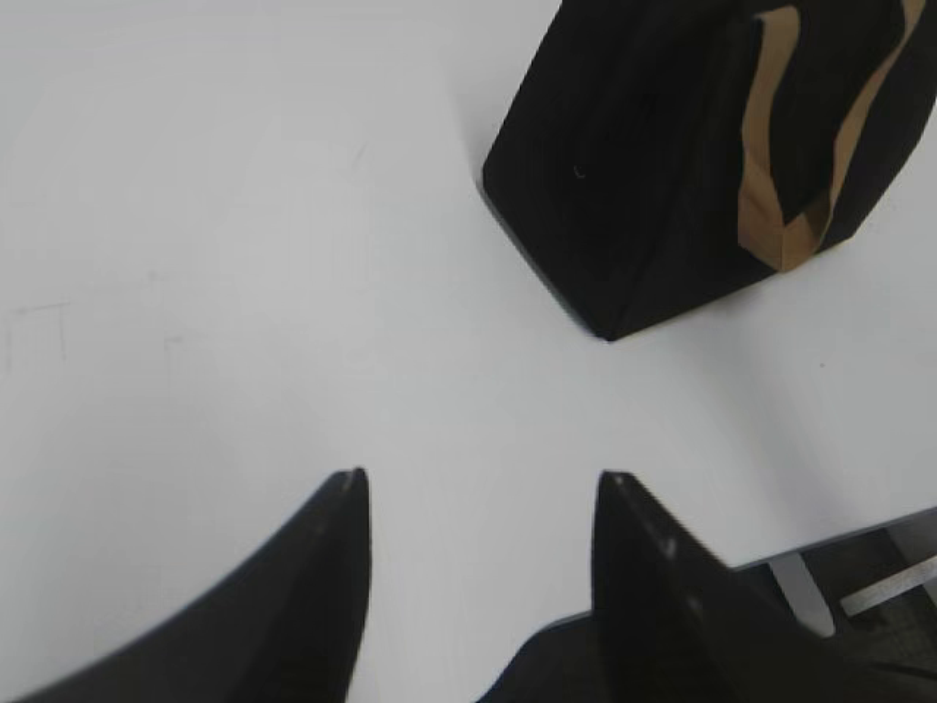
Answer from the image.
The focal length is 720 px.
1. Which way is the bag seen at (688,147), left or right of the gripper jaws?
Right.
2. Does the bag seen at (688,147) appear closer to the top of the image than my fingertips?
Yes.
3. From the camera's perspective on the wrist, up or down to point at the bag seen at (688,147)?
Up.
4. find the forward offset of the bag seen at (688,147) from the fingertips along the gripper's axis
0.240 m.
